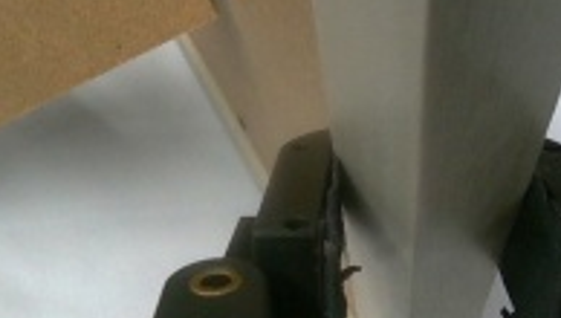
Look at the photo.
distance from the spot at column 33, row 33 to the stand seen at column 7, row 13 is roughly 0.9 cm
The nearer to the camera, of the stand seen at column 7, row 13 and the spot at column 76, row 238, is the stand seen at column 7, row 13.
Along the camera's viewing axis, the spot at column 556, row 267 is 7.5 cm out.
